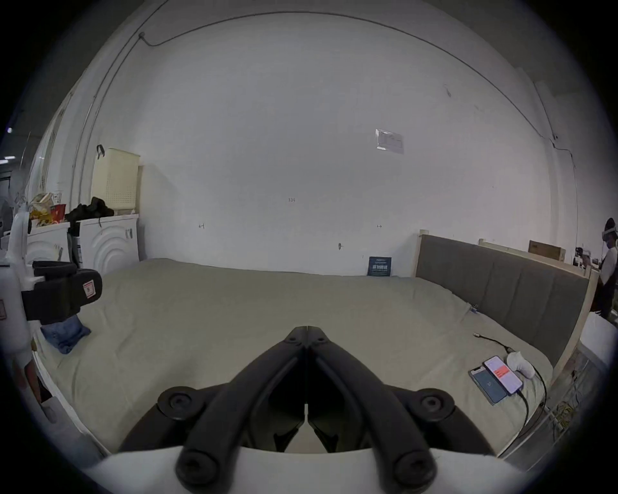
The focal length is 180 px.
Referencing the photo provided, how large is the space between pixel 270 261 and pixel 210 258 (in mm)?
449

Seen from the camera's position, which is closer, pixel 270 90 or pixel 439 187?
pixel 270 90

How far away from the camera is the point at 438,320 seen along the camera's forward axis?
0.568 m

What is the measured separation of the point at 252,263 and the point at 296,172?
68.2 cm

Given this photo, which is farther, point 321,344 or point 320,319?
point 320,319

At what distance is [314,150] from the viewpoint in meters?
1.105

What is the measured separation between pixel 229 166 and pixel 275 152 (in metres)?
0.333

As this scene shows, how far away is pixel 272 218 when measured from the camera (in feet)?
3.833

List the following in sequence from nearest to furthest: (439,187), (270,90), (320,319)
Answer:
(320,319) < (270,90) < (439,187)

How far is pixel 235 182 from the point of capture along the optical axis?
3.677 ft

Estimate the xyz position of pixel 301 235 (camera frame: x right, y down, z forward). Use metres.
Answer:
(-0.048, -0.080, 1.193)

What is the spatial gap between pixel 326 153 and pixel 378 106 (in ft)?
1.953

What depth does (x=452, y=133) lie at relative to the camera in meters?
1.080

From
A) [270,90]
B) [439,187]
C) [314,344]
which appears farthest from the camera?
[439,187]

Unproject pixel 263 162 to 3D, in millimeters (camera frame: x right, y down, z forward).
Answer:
(-302, -565, 1106)

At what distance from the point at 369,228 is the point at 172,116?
1.863 m

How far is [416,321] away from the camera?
584mm

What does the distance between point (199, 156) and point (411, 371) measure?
161.8 centimetres

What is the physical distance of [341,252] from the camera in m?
1.221

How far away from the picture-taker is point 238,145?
107.7 cm

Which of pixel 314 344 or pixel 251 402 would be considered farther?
pixel 314 344

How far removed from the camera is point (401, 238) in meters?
1.219

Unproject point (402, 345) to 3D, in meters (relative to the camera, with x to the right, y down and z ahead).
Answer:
(0.285, 0.300, 0.460)
